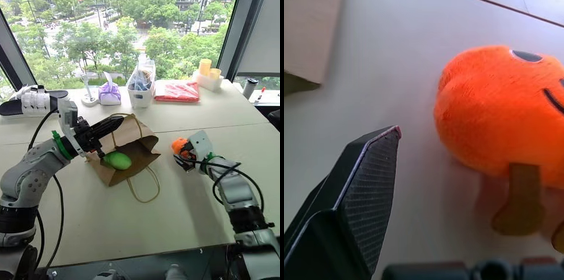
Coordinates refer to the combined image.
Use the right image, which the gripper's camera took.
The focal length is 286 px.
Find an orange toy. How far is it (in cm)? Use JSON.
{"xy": [520, 120], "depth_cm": 10.6}
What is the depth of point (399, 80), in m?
0.155
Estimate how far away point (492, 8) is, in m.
0.202
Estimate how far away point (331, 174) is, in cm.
7.0
